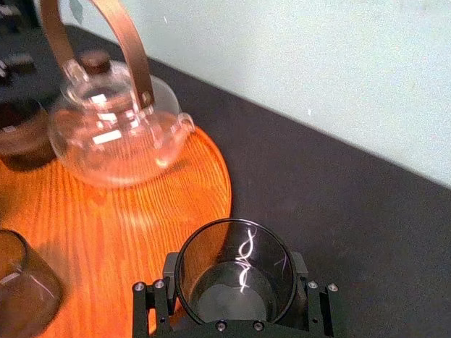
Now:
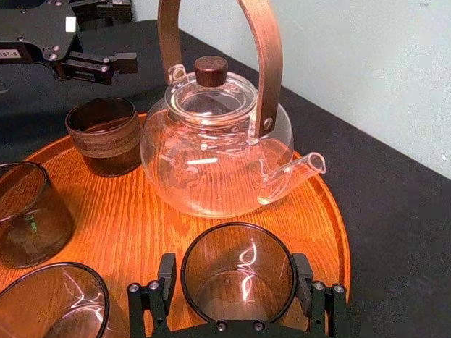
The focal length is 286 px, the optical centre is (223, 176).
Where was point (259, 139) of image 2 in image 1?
[146, 113]
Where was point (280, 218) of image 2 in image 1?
[181, 177]
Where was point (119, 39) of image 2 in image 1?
[25, 44]
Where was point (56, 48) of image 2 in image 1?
out of view
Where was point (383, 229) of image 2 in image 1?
[263, 172]
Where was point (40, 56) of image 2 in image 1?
out of view
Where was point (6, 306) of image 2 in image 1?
out of view
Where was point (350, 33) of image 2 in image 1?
[225, 20]
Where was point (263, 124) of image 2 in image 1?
[141, 98]
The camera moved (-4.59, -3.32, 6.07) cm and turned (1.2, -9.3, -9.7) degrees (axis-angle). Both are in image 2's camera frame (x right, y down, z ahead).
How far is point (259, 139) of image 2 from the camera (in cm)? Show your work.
Same point in image 1: (146, 113)
Lens distortion: small
With the camera's turn undone = (146, 113) rotated by (-1.2, 9.3, 9.7) degrees = (205, 113)
Disparity in x = 205 - 259 = -54 px
Pixels from centre = 205 - 223 = -18 px
Depth = (focal length * move right - pixels from centre * move ahead) / disparity = (286 * (-4.59) - (-18) * 6.07) / (-54) = (-1312.74 - (-109.26)) / (-54) = -1203.48 / (-54) = 22.3 cm
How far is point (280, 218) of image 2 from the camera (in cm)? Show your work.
Same point in image 1: (181, 177)
Lens distortion: small
With the camera's turn undone = (181, 177) rotated by (-1.2, 9.3, 9.7) degrees = (227, 180)
Disparity in x = 227 - 280 = -53 px
Pixels from centre = 227 - 223 = 4 px
Depth = (focal length * move right - pixels from centre * move ahead) / disparity = (286 * (-4.59) - 4 * 6.07) / (-53) = (-1312.74 - 24.28) / (-53) = -1337.02 / (-53) = 25.2 cm
